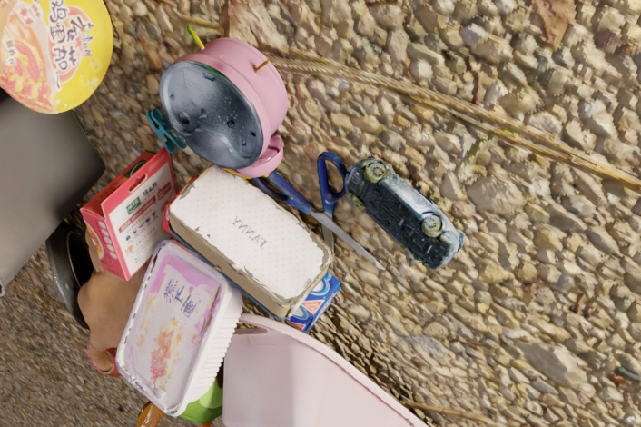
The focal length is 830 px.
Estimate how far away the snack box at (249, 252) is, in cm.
92.8
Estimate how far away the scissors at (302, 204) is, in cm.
83.2
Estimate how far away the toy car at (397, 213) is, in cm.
73.9
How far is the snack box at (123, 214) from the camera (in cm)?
96.6
